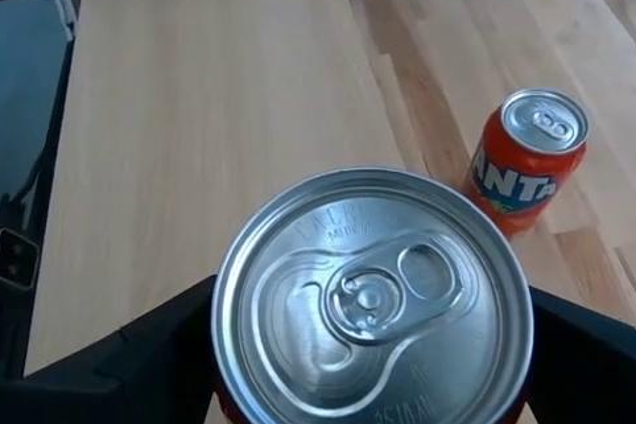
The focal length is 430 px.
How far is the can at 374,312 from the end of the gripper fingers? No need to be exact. about 0.03 m
